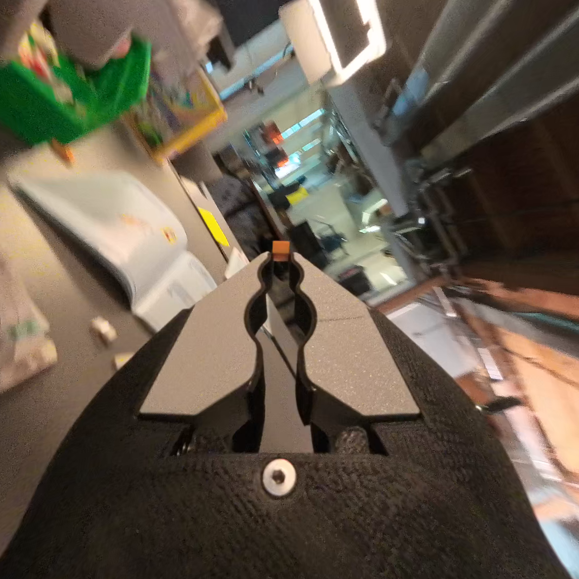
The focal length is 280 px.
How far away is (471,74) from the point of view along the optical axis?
2.981 meters

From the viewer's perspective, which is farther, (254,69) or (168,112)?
(254,69)

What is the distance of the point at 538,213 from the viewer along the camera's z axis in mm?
3441

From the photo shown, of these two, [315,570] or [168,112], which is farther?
[168,112]

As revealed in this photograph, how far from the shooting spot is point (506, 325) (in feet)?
12.676

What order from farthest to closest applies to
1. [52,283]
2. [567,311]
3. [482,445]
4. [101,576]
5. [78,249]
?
[567,311] > [78,249] > [52,283] > [482,445] > [101,576]

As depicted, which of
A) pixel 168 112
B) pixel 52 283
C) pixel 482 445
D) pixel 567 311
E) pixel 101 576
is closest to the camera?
pixel 101 576

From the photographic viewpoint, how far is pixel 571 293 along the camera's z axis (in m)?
2.900

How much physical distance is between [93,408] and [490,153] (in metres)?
4.651

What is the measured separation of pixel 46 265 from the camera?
184 mm

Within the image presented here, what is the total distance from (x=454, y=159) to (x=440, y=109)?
2.155 ft

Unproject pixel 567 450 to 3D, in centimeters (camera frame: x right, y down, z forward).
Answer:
(478.0, 277.7, 513.3)

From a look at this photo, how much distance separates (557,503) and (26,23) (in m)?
7.776

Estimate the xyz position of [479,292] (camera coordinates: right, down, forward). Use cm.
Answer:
(298.1, 3.4, 457.7)

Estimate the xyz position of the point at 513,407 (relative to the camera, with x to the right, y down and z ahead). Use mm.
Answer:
(2078, 1094, 2747)

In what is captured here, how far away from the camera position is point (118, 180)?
31.0cm

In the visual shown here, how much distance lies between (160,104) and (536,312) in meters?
4.163

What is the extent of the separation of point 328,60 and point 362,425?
0.924m

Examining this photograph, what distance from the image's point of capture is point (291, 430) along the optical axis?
432 millimetres

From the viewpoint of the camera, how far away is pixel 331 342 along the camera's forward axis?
3.31 inches

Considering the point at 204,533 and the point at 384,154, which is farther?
the point at 384,154

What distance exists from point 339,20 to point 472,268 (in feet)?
16.157

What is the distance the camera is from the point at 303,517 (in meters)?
0.047
